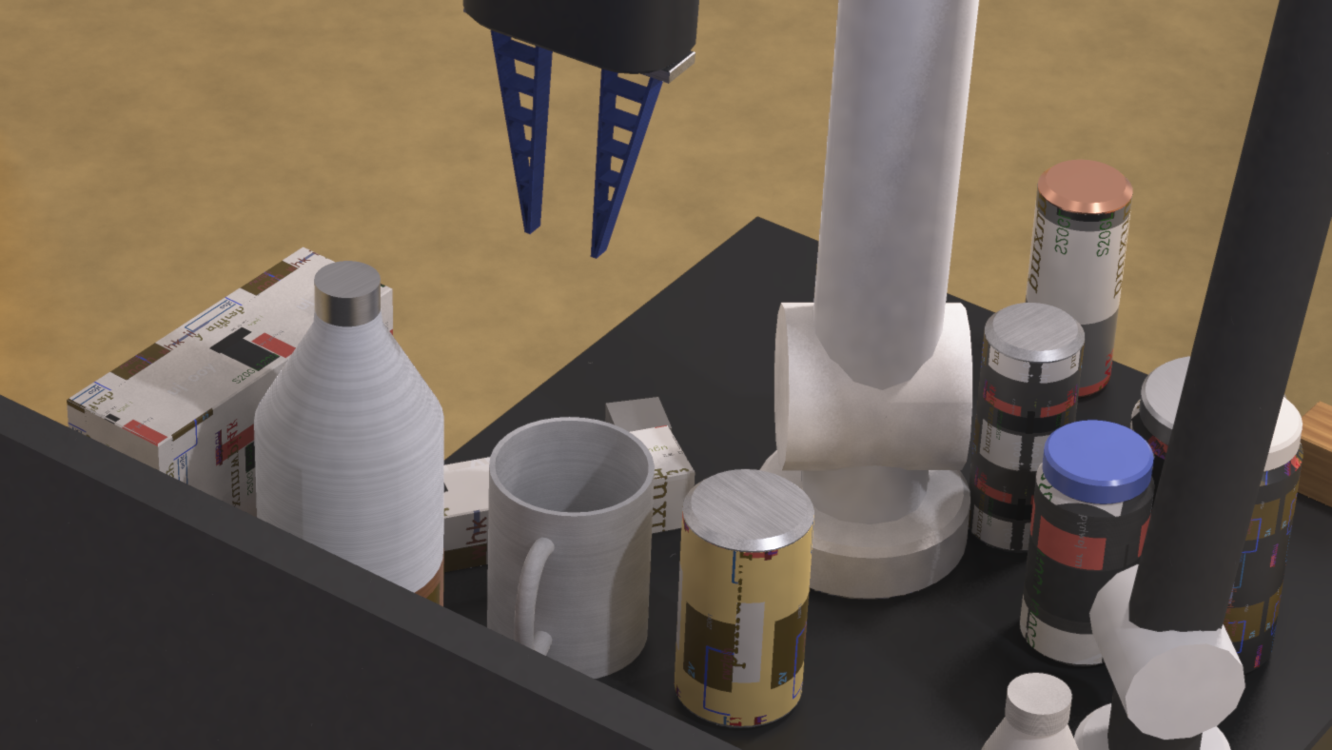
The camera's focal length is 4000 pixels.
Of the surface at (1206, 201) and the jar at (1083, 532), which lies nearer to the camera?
The jar at (1083, 532) is closer.
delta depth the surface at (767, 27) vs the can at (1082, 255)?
Just about 159 cm.
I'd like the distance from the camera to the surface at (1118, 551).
I'd say 205 cm.
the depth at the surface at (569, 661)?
Its depth is about 206 cm.
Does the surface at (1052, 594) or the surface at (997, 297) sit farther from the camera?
The surface at (997, 297) is farther.
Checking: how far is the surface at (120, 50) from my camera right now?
Looks like 374 cm.
